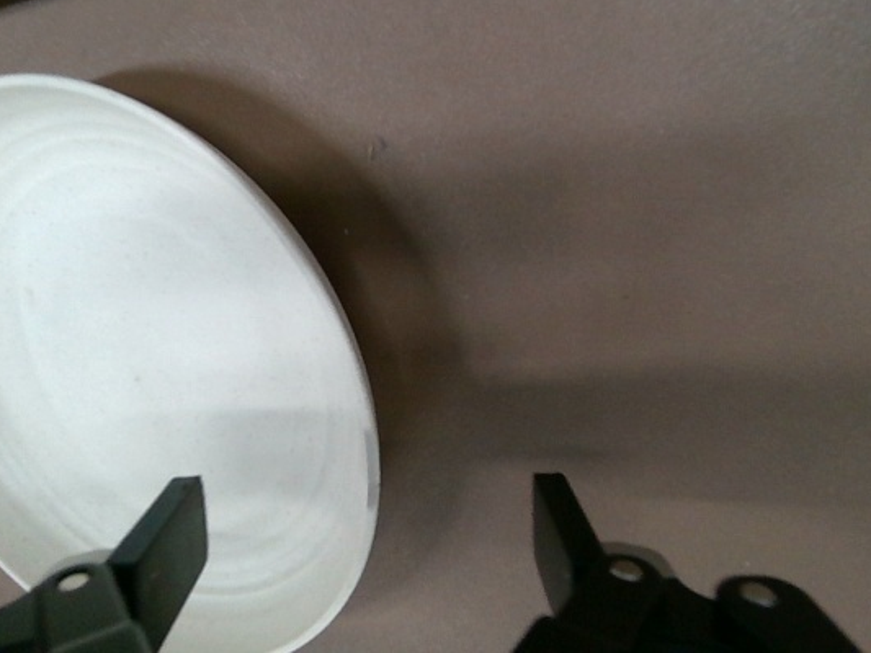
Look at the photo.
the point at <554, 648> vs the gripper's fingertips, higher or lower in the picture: Lower.
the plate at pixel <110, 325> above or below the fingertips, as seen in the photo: Above.
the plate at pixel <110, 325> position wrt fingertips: 90 mm left, 33 mm up, 54 mm forward.
